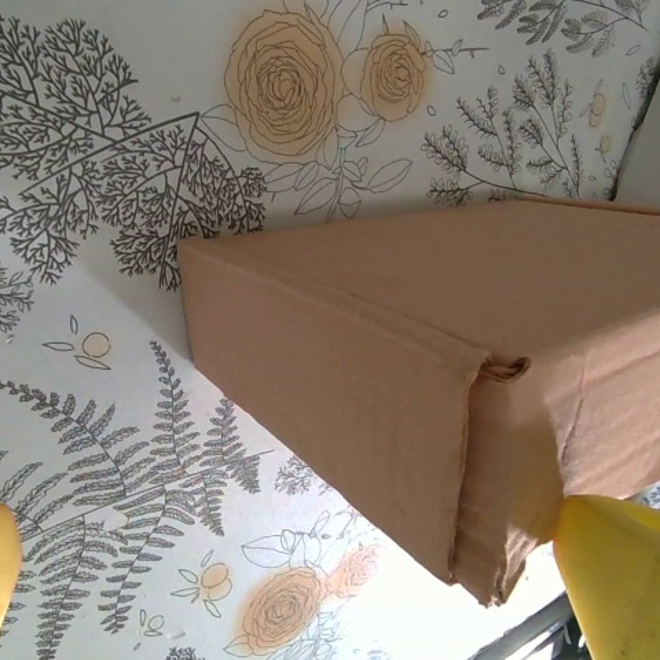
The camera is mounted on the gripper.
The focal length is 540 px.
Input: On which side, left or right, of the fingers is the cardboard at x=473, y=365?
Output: Right
